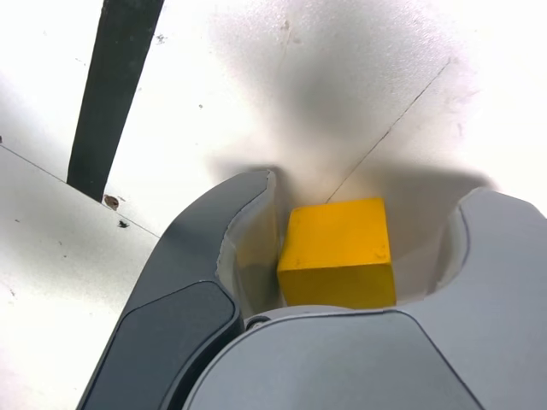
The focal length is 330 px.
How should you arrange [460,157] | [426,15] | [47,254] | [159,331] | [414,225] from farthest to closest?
[47,254] → [414,225] → [460,157] → [426,15] → [159,331]

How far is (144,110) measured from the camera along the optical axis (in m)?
0.139

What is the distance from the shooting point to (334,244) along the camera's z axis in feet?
0.394

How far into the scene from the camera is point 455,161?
0.124m

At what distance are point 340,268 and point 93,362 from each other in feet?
0.910

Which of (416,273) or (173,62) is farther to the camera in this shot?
(416,273)

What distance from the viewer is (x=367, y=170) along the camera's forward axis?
0.134 metres

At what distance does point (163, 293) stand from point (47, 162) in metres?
0.135

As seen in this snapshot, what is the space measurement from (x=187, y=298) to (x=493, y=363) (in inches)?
2.23

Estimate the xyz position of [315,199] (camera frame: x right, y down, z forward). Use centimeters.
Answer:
(2.0, -0.3, 14.6)

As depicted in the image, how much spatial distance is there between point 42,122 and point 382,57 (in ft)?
0.491

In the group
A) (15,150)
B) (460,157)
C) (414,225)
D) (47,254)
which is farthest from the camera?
(47,254)

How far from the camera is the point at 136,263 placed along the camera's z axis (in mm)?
198

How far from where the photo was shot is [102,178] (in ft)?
0.543

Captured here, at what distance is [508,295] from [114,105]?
14.8 centimetres

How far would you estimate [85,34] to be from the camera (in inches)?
4.95

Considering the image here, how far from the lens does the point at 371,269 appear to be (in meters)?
0.109

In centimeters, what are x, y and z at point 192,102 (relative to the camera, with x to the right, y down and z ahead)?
(-3.1, -4.1, 13.2)

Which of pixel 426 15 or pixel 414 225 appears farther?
pixel 414 225

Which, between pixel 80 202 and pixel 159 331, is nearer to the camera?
pixel 159 331

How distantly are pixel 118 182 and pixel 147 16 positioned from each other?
0.261 feet

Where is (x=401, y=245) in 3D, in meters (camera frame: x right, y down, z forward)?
(0.059, 0.018, 0.151)

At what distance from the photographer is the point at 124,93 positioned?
5.37 inches
